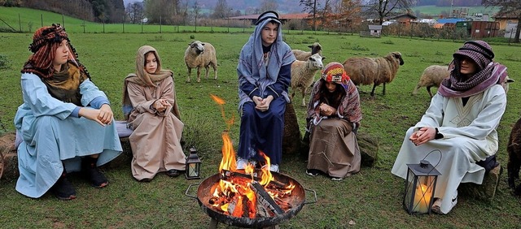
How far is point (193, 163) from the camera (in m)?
4.449
